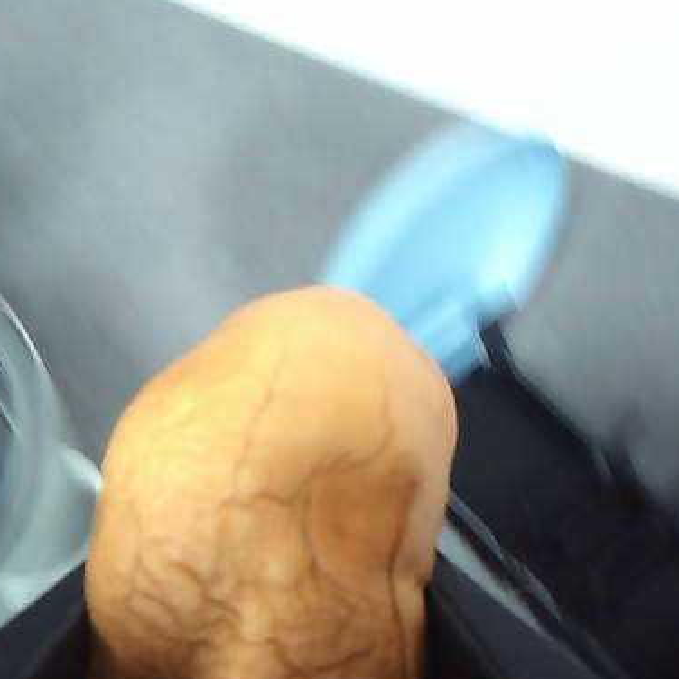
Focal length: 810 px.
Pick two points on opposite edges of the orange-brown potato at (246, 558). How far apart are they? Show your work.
True span ≈ 4.5 cm
Opposite edges: (93, 541), (430, 579)
Apparent span = sqrt((430 - 93)^2 + (579 - 541)^2) = 339 px
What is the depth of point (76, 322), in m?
0.56
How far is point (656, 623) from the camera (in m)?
0.50
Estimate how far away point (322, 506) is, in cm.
9.9
